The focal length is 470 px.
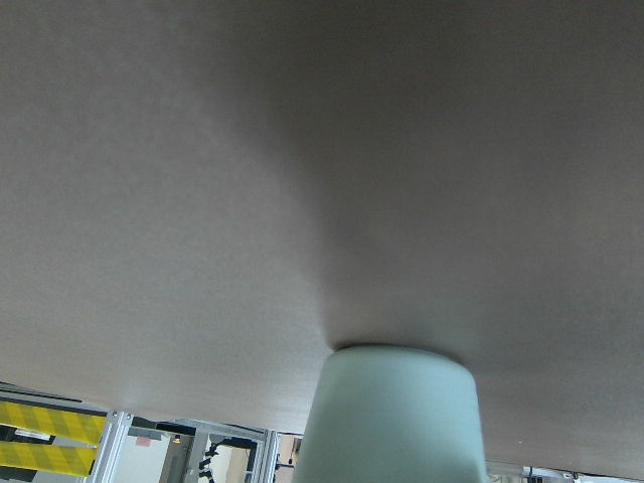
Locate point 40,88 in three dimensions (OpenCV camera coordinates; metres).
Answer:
(-0.039, -0.022, 0.065)

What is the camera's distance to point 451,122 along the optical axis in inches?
2.34

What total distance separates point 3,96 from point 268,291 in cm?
7.8

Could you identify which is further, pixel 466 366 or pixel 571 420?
pixel 571 420

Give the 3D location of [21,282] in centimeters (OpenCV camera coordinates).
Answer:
(-10.3, 1.3, 15.9)

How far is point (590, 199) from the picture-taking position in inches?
2.76

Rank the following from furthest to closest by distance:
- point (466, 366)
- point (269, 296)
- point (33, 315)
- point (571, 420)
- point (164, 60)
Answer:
point (571, 420) → point (33, 315) → point (466, 366) → point (269, 296) → point (164, 60)

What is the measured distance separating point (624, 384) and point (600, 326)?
0.07 metres

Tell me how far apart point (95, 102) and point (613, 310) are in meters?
0.11

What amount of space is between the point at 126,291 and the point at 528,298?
0.387ft

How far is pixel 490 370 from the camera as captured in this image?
0.582 ft

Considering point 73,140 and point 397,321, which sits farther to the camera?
point 397,321

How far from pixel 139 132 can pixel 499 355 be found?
133 mm

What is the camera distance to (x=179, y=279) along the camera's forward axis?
0.432ft

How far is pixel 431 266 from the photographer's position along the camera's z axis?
3.91 inches

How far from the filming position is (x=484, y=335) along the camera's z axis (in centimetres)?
13.9

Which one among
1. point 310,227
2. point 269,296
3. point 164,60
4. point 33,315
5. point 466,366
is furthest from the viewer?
point 33,315

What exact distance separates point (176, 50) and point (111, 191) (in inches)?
1.71

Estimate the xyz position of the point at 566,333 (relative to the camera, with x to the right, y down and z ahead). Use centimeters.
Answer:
(6.6, 2.4, 12.7)

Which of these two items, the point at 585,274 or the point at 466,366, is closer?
the point at 585,274

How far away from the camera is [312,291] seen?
4.90 inches

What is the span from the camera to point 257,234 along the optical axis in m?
0.10

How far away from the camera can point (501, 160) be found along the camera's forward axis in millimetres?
65
